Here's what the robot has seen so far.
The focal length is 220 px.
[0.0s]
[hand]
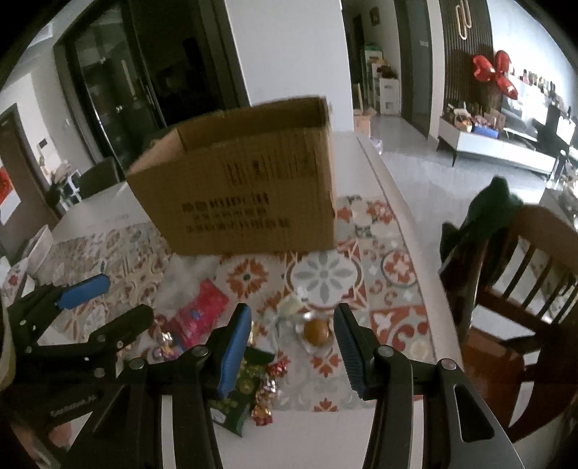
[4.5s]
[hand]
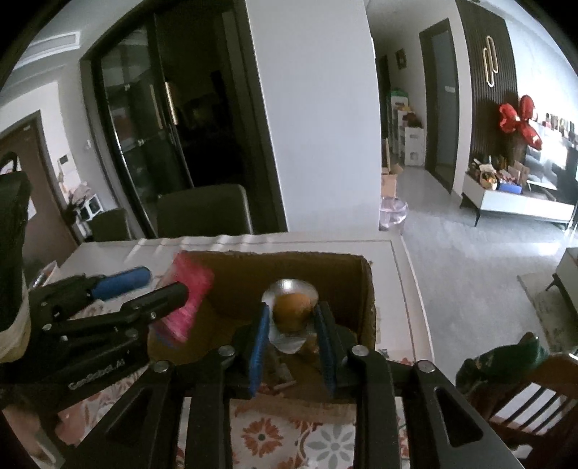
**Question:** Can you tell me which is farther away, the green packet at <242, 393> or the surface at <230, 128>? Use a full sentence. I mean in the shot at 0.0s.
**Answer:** Of the green packet at <242, 393> and the surface at <230, 128>, the one with the larger depth is the surface at <230, 128>.

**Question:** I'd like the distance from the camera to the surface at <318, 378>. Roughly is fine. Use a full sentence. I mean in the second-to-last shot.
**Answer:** The surface at <318, 378> has a depth from the camera of 0.17 metres.

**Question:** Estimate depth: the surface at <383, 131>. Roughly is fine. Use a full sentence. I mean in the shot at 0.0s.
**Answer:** The range from the camera to the surface at <383, 131> is 2.24 metres.

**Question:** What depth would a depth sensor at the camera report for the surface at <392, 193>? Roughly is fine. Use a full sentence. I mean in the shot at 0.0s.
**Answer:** In camera coordinates, the surface at <392, 193> has a depth of 0.32 metres.

